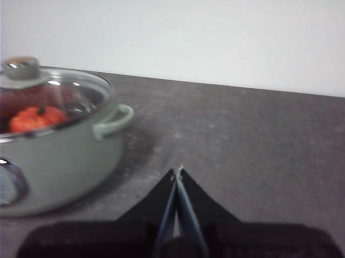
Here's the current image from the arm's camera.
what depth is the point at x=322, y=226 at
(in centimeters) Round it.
Its depth is about 33 cm.
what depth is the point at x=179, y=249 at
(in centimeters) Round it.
Its depth is about 8 cm.
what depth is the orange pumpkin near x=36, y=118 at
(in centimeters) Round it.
Its depth is about 37 cm.
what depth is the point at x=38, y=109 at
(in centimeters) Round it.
Its depth is about 39 cm.
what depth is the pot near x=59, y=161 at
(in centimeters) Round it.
Its depth is about 30 cm.
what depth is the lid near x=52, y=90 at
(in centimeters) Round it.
Its depth is about 44 cm.
